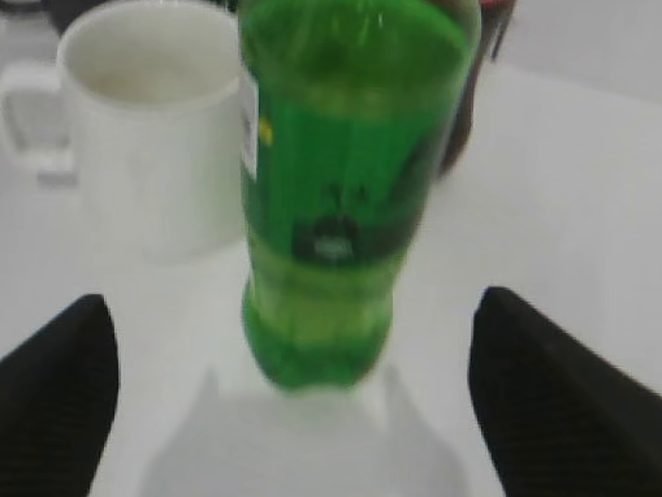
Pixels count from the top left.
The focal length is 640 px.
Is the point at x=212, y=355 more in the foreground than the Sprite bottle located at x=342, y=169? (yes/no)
no
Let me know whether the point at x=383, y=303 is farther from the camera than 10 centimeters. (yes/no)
yes
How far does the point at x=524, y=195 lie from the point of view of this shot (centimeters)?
32.4 centimeters or so.
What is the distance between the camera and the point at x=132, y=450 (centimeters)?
Roughly 23.1 centimeters.
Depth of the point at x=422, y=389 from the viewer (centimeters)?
About 25.5 centimeters from the camera.
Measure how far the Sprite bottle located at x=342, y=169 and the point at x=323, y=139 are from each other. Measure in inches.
About 0.4 inches, straight-line.
